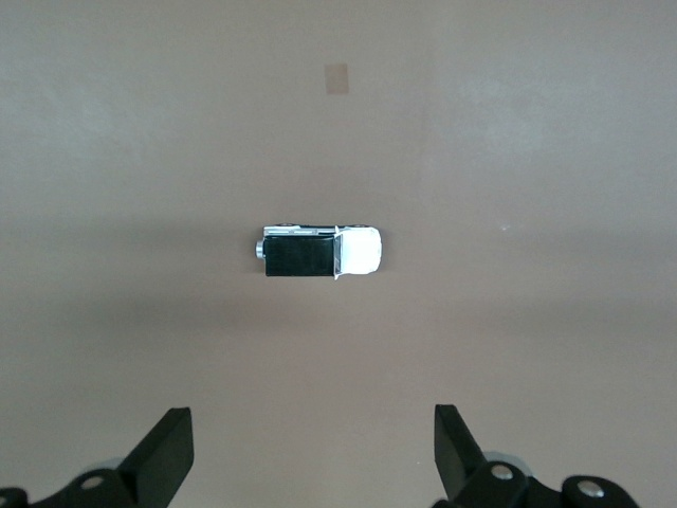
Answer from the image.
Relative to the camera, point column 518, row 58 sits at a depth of 42.3 centimeters.
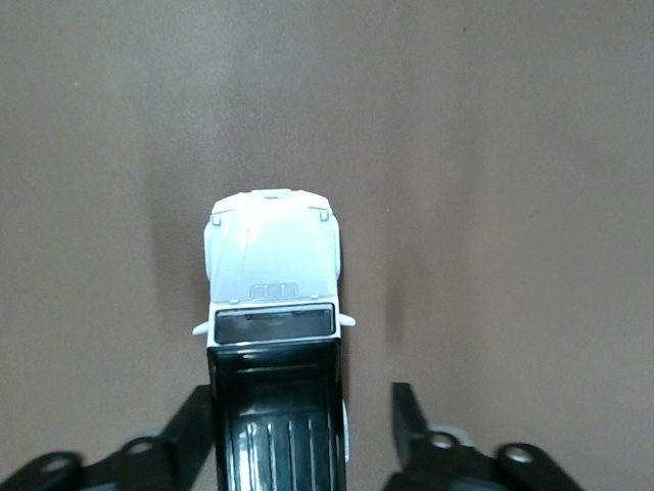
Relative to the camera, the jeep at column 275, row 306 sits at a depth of 14.0 centimeters.
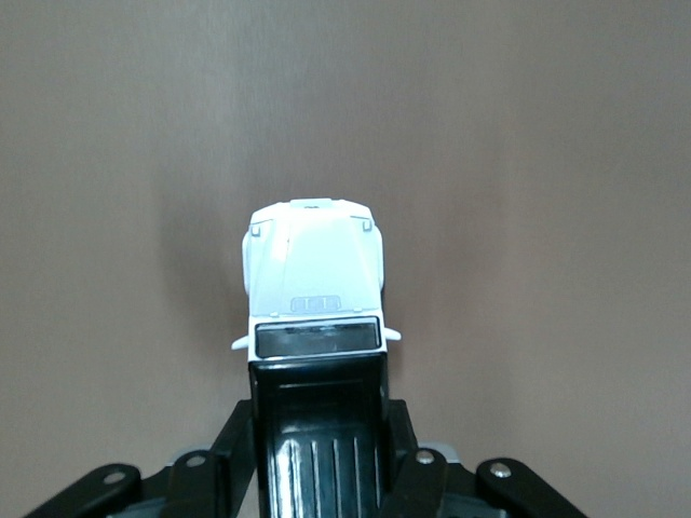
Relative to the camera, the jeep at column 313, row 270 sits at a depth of 14.6 centimeters.
